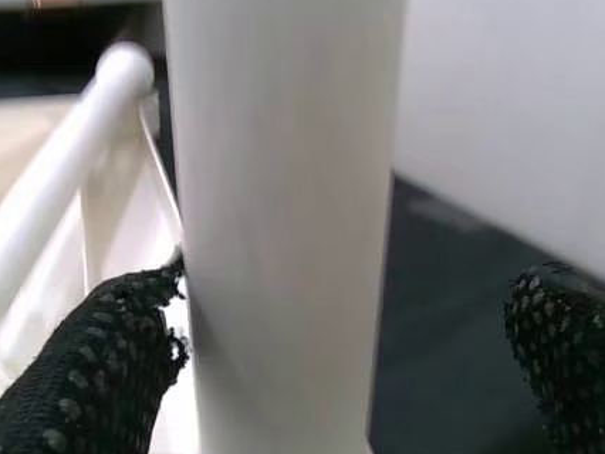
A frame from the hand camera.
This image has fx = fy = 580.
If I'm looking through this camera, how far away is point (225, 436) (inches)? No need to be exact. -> Depth: 4 in.
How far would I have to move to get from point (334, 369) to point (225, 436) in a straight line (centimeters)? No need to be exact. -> Roughly 2 cm in a straight line.
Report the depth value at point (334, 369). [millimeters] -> 91 mm, roughly.
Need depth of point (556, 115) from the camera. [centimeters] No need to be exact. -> Close to 40 cm.
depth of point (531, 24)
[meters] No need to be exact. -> Its depth is about 0.40 m.
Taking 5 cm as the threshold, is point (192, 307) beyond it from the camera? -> Yes.
